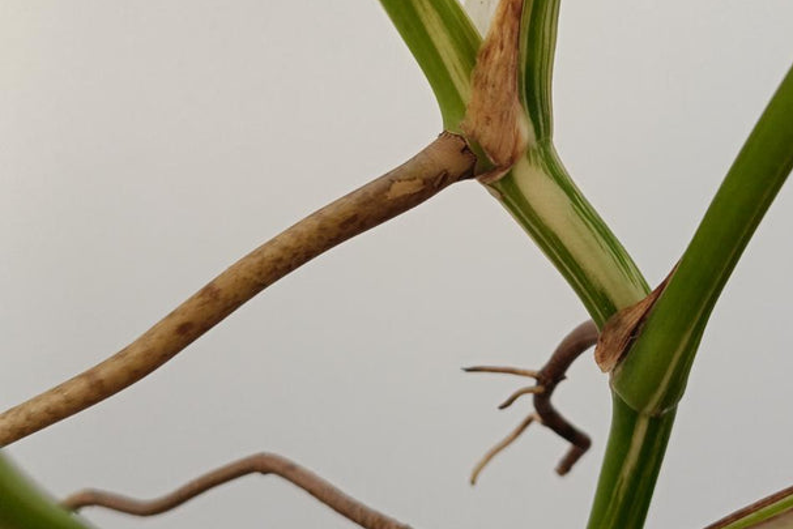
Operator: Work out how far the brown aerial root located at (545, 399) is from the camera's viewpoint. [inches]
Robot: About 10.6 inches.
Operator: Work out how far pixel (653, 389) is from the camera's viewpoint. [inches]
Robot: About 8.3 inches.
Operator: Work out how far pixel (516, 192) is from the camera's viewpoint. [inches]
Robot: About 8.5 inches.
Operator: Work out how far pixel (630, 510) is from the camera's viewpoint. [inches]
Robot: About 9.0 inches.
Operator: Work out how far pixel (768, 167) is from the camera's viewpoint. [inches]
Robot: About 7.3 inches.
